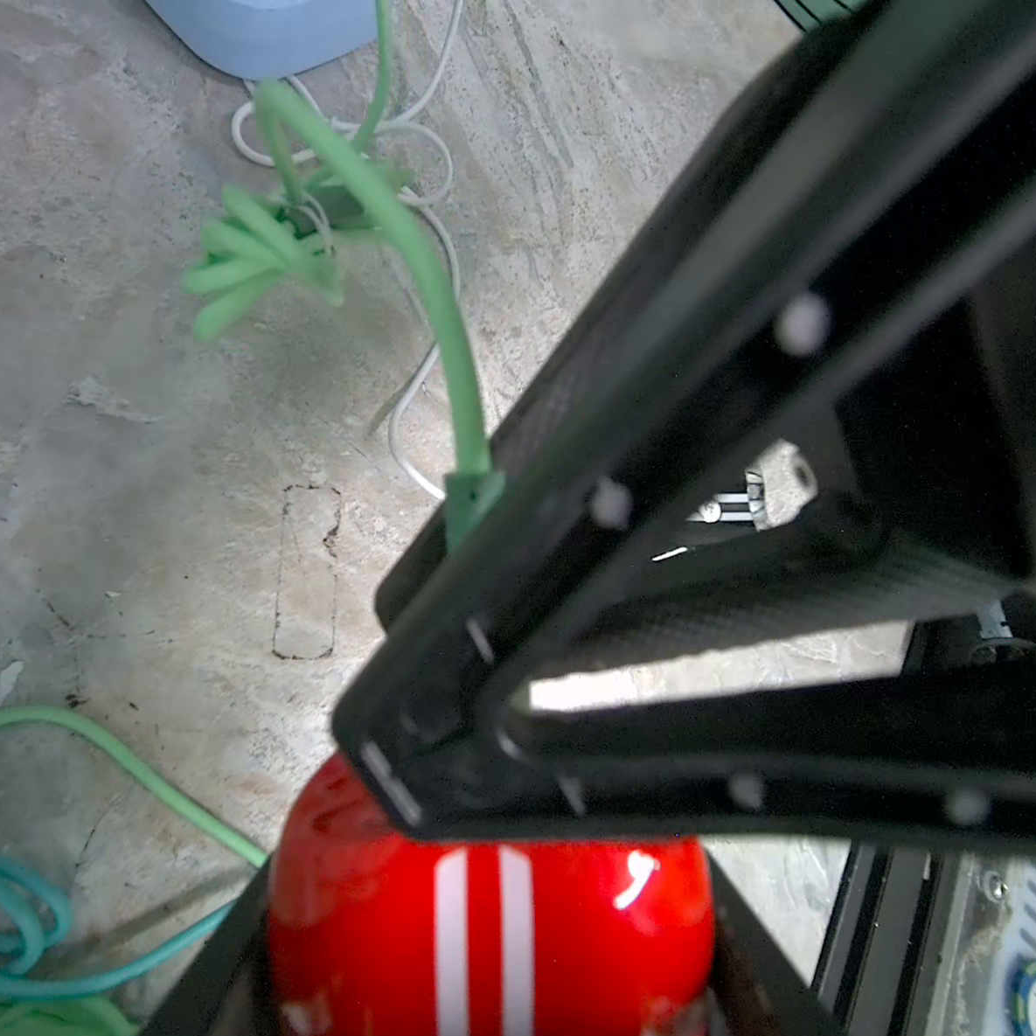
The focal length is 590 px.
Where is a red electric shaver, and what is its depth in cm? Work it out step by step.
Location: (478, 936)
Opposite edges: (271, 903), (712, 903)
Span in the image = 712 - 271 = 441 px
Physical span ≈ 5.2 cm
Depth = focal length · physical span / span in the image = 590 · 5.2 / 441 = 7.0 cm
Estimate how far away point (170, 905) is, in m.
0.160
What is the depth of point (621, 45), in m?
0.315
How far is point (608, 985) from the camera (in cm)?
6.4
